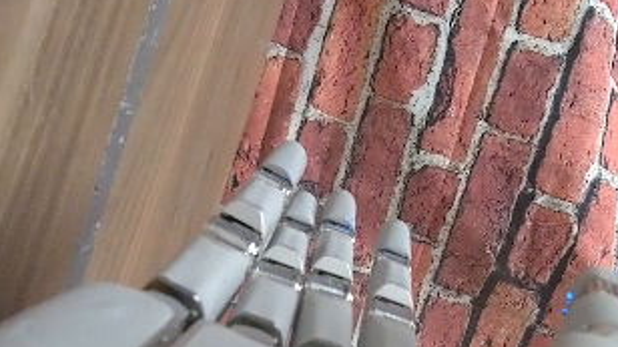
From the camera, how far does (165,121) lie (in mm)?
317

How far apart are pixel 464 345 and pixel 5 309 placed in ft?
1.64

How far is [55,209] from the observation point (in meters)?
0.22

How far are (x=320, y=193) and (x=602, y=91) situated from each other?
1.130ft

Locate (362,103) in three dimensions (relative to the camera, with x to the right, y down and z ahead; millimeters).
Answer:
(66, -74, 549)

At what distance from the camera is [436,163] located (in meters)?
0.52

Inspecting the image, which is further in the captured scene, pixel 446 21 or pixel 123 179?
pixel 446 21

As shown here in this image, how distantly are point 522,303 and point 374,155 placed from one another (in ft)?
0.82

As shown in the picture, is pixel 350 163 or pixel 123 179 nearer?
pixel 123 179

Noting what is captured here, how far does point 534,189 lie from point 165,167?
0.39 m

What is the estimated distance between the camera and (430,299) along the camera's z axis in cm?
54.7

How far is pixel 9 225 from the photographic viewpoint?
0.641ft

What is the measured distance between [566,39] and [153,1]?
1.431 feet

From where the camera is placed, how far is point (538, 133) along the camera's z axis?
1.607 feet

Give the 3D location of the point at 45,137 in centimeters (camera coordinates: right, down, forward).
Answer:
(-10.9, -1.2, 20.5)

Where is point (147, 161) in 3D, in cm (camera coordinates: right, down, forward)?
(-10.2, -0.4, 30.6)

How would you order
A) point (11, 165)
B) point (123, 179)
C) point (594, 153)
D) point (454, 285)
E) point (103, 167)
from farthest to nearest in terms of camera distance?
point (454, 285) > point (594, 153) > point (123, 179) > point (103, 167) > point (11, 165)

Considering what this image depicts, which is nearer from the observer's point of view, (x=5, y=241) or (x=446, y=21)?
(x=5, y=241)

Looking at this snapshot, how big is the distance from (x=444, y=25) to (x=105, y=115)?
1.305 ft

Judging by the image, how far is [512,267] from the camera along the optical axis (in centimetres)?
50.4

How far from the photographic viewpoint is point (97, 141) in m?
0.24

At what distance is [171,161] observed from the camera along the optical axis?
13.67 inches

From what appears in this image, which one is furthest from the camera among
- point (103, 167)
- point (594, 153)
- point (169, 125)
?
point (594, 153)
